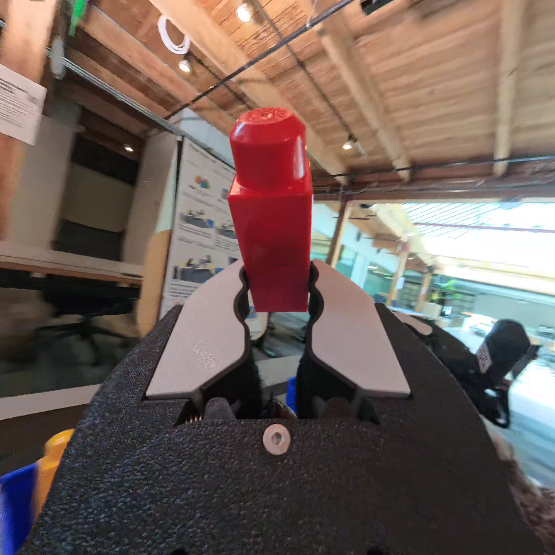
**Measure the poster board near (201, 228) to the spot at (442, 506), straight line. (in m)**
That's roughly 0.556 m.

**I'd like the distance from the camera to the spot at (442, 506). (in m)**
Maybe 0.041 m.

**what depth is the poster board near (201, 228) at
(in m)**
Somewhere near 0.535 m.

